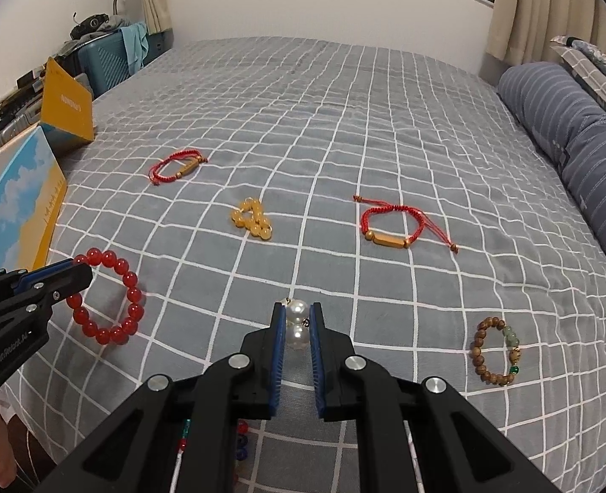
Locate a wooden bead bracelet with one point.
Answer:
[498,351]

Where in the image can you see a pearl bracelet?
(297, 323)

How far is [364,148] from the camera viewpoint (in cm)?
35.6

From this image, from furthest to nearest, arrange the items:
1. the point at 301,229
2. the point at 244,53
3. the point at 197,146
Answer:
the point at 244,53
the point at 197,146
the point at 301,229

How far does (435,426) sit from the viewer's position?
0.04 meters

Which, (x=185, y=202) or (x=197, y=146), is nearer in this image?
(x=185, y=202)

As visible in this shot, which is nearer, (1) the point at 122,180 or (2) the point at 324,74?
(1) the point at 122,180

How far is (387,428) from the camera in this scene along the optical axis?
46mm

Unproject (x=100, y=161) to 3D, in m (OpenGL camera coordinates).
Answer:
(-0.340, 0.144, -0.325)

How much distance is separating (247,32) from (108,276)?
116.8cm

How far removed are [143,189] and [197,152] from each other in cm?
9.0

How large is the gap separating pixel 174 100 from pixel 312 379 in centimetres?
65.5

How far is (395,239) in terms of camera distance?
0.23 m

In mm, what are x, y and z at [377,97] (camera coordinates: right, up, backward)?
(181, 358, -538)

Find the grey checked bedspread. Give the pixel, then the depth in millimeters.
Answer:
[335, 111], 452 millimeters

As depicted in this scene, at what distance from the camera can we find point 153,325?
174 millimetres

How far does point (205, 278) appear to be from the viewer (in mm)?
201

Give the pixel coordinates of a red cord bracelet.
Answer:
(178, 166)

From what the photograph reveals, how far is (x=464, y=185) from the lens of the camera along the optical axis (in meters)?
0.31

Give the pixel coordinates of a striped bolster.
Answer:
(581, 149)

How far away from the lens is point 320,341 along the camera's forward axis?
0.09 meters

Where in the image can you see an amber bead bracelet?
(254,219)

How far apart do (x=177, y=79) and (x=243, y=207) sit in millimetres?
730
